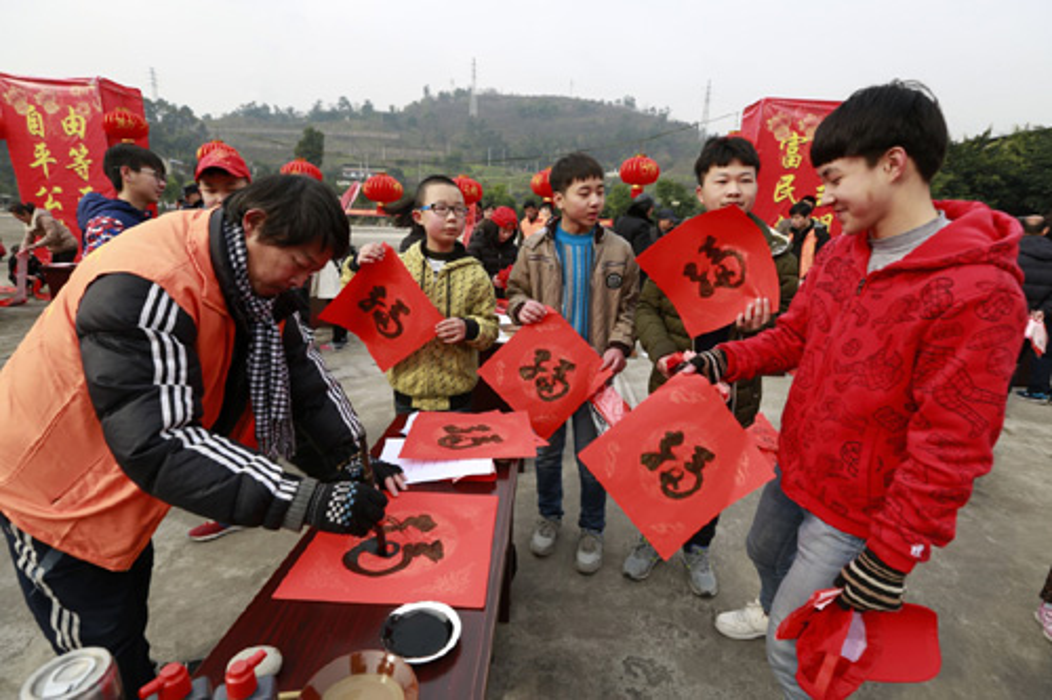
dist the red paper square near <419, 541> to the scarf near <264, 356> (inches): 20.3
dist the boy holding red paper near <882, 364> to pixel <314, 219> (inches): 42.3
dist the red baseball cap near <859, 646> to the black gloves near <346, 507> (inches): 37.5
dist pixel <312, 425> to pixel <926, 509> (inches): 50.1
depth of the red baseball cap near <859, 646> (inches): 43.2
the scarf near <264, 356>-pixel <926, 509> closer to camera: pixel <926, 509>
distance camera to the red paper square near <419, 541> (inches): 47.1
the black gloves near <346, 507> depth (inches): 40.7
